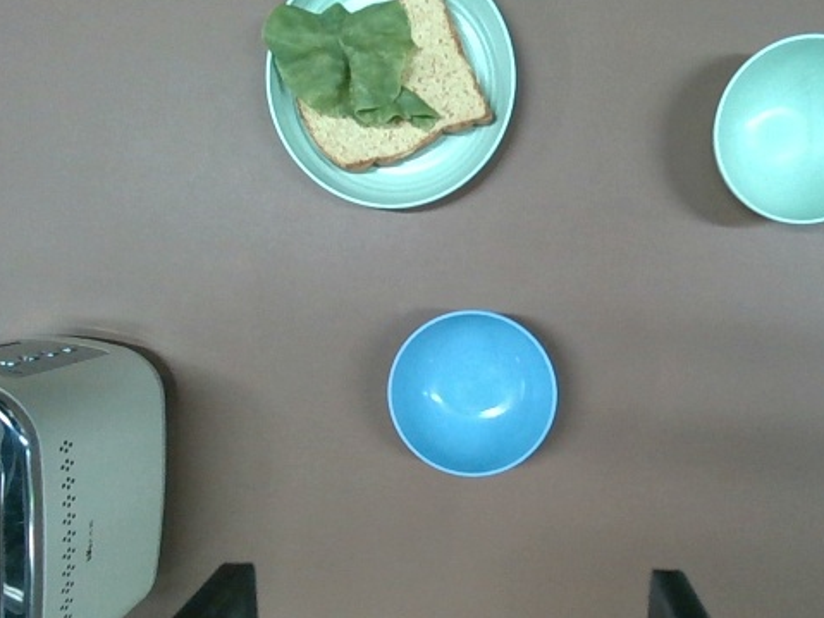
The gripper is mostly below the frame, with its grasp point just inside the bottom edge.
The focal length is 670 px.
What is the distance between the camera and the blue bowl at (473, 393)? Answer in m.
approximately 0.582 m

